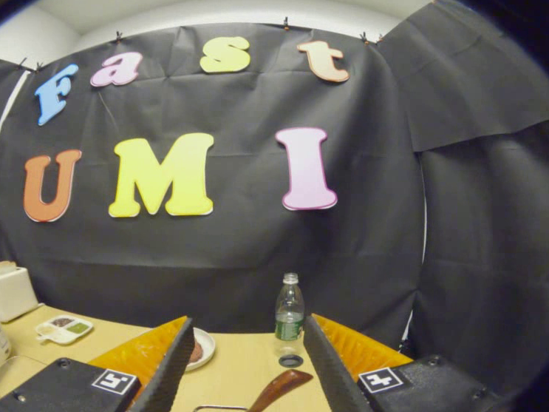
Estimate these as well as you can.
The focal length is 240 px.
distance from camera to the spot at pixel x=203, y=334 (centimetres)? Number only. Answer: 49.5
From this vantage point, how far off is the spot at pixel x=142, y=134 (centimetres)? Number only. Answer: 70.9
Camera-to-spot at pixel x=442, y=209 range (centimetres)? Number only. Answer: 66.5
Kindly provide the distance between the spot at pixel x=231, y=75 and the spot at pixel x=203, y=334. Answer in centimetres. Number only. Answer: 99.1
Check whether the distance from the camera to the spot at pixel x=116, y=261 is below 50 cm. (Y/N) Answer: N
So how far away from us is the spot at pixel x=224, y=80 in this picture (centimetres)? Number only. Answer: 78.4
